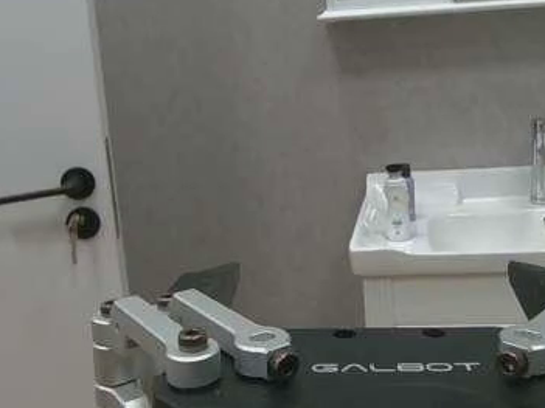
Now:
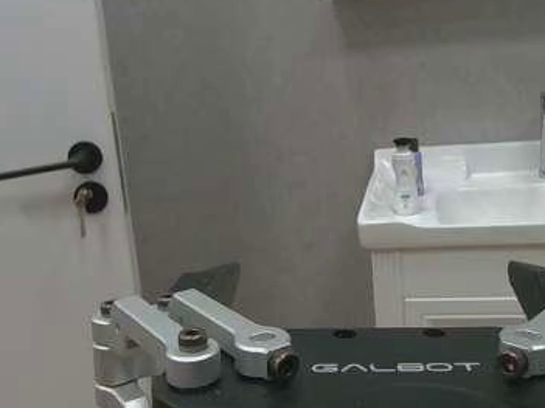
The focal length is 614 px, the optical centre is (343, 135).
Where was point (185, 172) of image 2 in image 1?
[177, 195]
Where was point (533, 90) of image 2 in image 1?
[524, 117]
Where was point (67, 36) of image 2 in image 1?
[62, 62]
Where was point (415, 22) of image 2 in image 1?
[408, 48]
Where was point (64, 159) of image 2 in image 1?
[56, 185]
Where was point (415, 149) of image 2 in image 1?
[407, 175]
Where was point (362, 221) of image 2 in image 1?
[354, 247]
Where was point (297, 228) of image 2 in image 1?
[289, 252]
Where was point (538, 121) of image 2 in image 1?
[528, 147]
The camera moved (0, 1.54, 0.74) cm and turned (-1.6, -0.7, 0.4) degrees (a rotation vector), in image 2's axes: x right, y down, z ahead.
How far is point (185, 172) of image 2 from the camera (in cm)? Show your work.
In image 1: (177, 195)
Lens distortion: small
With the camera's turn undone = (177, 195) rotated by (1.6, 0.7, -0.4) degrees = (186, 179)
Disparity in y = 179 - 172 = 7 px, too small to triangulate
Depth ≈ 145.8 cm
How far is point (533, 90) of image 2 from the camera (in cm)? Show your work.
In image 1: (524, 117)
Lens distortion: small
With the camera's turn undone = (524, 117) rotated by (1.6, 0.7, -0.4) degrees = (532, 98)
Disparity in y = 98 - 90 = 8 px, too small to triangulate
Depth ≈ 134.2 cm
